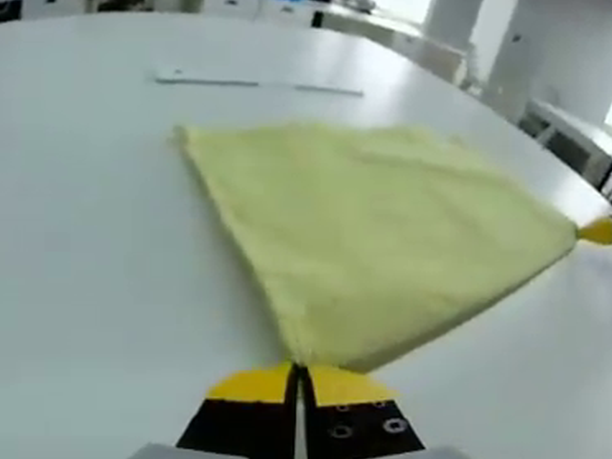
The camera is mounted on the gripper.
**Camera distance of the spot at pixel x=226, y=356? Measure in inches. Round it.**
about 6 in

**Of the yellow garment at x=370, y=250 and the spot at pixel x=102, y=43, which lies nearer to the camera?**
the yellow garment at x=370, y=250

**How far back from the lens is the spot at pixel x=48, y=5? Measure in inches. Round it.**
about 48 in

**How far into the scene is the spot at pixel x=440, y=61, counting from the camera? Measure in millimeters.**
about 2946 mm

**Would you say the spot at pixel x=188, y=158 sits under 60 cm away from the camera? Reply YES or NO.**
YES

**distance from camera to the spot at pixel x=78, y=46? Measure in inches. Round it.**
about 17 in

